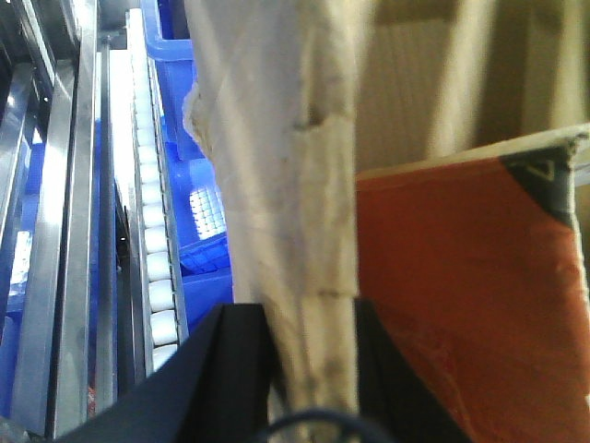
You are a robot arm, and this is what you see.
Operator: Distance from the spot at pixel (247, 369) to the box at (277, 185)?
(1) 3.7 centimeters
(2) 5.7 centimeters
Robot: (1)
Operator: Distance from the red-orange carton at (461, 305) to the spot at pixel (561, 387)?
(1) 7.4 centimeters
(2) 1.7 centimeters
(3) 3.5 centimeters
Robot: (3)
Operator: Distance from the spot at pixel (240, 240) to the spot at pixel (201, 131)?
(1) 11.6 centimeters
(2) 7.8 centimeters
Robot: (2)
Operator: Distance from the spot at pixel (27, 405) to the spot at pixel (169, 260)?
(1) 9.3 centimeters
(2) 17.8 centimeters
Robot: (2)
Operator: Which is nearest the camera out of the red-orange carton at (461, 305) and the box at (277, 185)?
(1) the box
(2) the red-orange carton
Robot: (1)
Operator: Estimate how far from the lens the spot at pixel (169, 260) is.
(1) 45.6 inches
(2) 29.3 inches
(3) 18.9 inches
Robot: (3)
